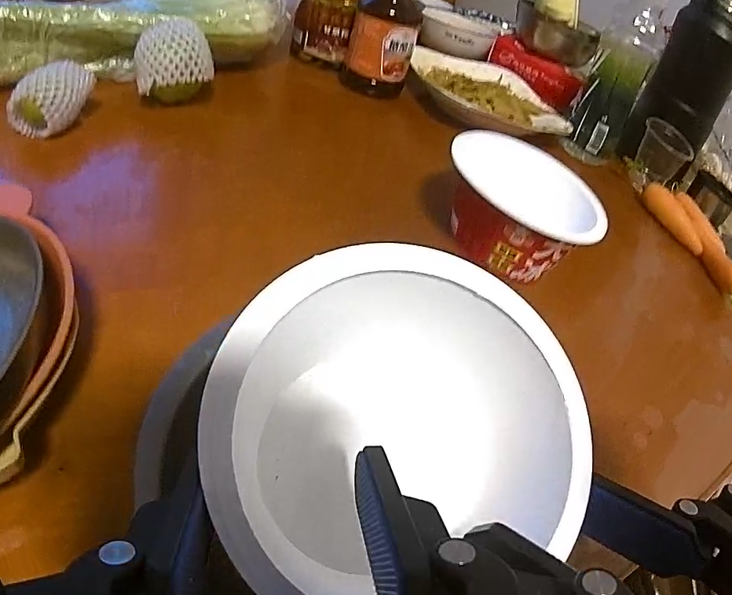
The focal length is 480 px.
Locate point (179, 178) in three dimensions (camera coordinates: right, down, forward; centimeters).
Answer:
(-11.4, -7.6, 27.8)

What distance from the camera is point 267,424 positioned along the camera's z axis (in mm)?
120

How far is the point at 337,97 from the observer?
16.40 inches

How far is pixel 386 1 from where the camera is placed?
0.378 meters

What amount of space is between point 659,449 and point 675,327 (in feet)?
0.435

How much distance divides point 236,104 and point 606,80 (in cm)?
36.8

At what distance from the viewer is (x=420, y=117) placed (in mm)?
432

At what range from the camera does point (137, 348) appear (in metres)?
0.191

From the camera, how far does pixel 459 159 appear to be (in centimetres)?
27.1

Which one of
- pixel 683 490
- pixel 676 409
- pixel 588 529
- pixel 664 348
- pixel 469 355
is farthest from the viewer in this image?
pixel 664 348

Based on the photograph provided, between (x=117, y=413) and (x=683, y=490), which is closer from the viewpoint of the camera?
(x=117, y=413)

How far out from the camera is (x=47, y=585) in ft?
0.194

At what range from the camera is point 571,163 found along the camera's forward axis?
1.545 ft

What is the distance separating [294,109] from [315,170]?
0.095 metres

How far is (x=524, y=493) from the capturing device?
0.428 ft

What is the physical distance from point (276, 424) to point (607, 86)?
483mm

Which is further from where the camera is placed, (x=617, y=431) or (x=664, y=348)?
(x=664, y=348)

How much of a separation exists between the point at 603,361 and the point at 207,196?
260 mm

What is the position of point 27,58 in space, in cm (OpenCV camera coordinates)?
(-27.7, -21.5, 29.9)

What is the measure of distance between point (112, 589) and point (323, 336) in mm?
89

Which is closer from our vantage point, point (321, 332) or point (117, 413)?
point (321, 332)

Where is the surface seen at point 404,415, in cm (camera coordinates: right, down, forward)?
(1.3, 3.7, 15.0)

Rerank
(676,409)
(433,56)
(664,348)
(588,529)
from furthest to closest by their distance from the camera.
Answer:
(433,56), (664,348), (676,409), (588,529)
